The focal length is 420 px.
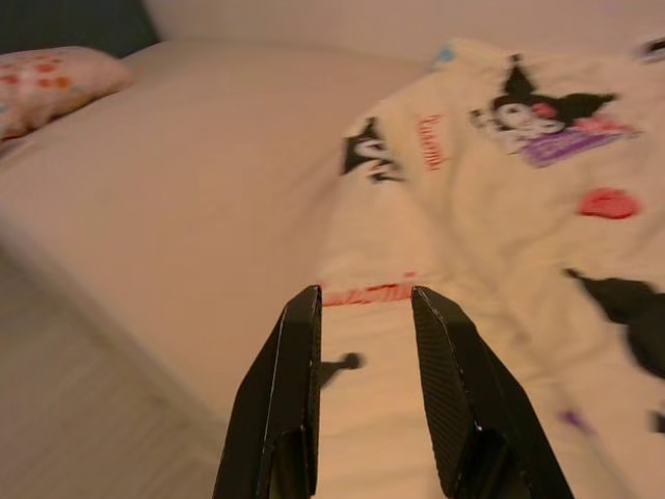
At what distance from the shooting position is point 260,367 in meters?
0.08

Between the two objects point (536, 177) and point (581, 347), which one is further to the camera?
point (536, 177)

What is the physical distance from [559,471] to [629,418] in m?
0.40

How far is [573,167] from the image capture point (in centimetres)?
63.6

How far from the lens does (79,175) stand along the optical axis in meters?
0.88

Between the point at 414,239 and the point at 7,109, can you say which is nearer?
the point at 414,239

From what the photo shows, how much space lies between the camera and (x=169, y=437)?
2.954 feet

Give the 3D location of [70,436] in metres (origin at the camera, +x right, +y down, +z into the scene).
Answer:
(-0.591, 0.428, 0.943)

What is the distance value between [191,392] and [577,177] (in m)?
0.61

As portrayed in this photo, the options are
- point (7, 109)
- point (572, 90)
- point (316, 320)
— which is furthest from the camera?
point (7, 109)

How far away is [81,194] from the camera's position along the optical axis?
32.81 inches

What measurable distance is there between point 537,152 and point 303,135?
0.43 metres

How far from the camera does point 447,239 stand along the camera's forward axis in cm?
49.4

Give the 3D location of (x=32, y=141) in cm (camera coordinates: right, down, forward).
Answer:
(-74.8, -25.6, 104.5)

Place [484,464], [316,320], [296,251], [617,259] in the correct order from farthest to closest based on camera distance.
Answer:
[296,251]
[617,259]
[316,320]
[484,464]

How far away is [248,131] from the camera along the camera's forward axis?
2.914ft

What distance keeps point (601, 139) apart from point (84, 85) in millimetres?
1279

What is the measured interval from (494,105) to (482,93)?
43 millimetres

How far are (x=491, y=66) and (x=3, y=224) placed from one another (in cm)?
105.0

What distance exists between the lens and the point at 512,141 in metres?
0.71

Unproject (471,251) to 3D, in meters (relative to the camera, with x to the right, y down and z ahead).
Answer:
(0.180, 0.008, 0.555)

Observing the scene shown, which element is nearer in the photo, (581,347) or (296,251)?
(581,347)

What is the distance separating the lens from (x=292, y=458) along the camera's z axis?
0.225 feet
